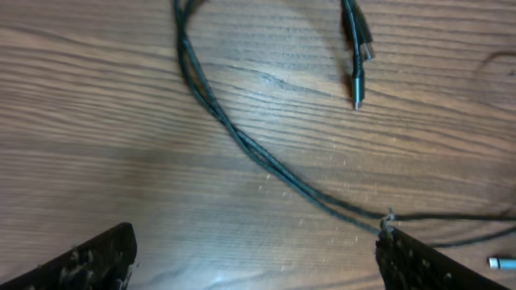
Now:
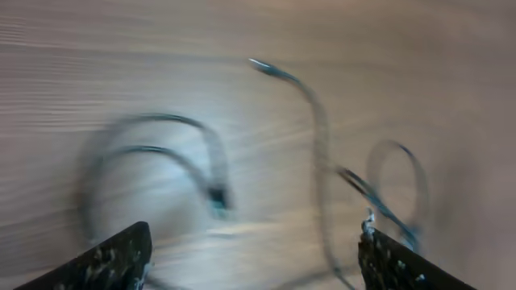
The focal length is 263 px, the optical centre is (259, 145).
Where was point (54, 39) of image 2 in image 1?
out of view
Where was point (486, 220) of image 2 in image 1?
out of view
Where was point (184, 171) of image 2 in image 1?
out of view
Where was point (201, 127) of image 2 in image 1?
out of view
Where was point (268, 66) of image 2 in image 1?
out of view
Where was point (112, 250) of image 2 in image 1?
on the gripper
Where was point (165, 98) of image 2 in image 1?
out of view
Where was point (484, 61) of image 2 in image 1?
out of view
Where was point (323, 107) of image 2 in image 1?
out of view
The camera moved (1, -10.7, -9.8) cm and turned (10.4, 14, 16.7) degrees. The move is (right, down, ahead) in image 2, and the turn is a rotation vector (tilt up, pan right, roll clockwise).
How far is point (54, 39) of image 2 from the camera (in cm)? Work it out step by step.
Same point in image 1: out of view, so can't triangulate
Estimated depth ≈ 26.3 cm
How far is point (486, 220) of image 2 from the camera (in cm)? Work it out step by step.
Same point in image 1: out of view, so can't triangulate
Estimated depth ≈ 51.0 cm
